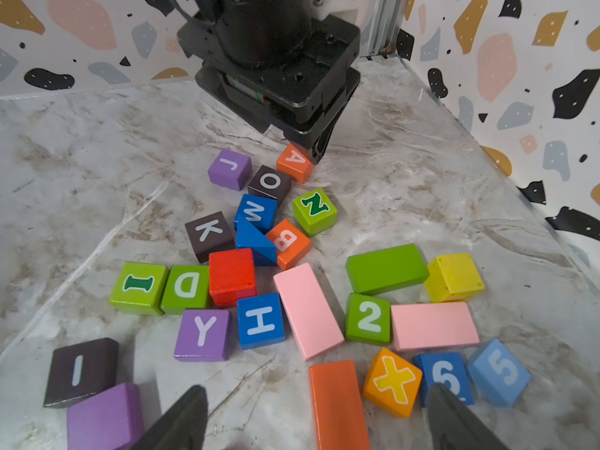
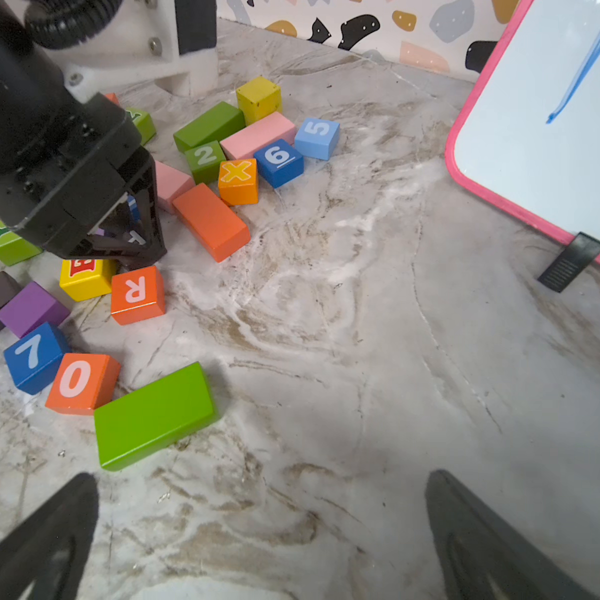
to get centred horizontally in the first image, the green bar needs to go left.
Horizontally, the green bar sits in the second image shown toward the left.
